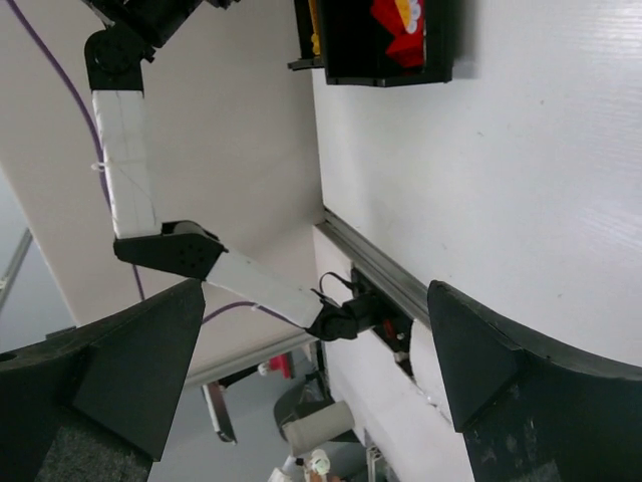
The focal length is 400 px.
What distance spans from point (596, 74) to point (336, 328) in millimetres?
495

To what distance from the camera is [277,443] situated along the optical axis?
267.5cm

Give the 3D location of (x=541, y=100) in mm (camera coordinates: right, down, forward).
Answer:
(183, -118, 337)

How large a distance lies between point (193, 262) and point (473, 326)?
47.9cm

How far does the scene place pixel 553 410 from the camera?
0.065 m

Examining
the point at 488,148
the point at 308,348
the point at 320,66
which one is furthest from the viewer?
the point at 308,348

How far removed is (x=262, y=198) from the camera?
86.3cm

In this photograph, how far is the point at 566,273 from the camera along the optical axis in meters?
0.360

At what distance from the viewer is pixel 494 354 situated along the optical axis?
3.50 inches

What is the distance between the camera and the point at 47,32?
0.602 metres

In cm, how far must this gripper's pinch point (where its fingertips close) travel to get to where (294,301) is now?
48.5

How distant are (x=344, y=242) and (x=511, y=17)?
547 mm

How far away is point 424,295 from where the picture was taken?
0.598 meters

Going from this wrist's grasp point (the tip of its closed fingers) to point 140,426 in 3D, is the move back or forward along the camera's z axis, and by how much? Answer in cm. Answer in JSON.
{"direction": "back", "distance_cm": 4.8}

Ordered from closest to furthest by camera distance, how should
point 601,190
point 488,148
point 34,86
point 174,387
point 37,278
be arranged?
point 174,387 < point 601,190 < point 488,148 < point 34,86 < point 37,278

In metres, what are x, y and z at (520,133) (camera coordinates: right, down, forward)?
(0.178, -0.098, 0.364)

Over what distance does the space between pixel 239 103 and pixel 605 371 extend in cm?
78.4

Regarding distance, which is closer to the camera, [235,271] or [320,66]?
[320,66]

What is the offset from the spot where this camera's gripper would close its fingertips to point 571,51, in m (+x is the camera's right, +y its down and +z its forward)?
(0.194, -0.164, 0.154)

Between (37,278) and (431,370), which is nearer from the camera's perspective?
(431,370)

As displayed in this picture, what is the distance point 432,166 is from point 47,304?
92.41 inches

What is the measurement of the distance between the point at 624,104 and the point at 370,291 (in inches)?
20.31

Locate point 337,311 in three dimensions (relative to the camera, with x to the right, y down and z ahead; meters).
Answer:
(0.013, 0.123, 0.659)

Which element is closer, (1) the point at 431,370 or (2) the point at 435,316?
(2) the point at 435,316

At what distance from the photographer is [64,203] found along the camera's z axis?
0.692 meters

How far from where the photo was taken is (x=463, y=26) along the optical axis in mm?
390

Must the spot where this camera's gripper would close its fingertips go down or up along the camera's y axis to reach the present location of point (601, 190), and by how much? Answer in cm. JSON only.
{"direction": "up", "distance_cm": 5.7}
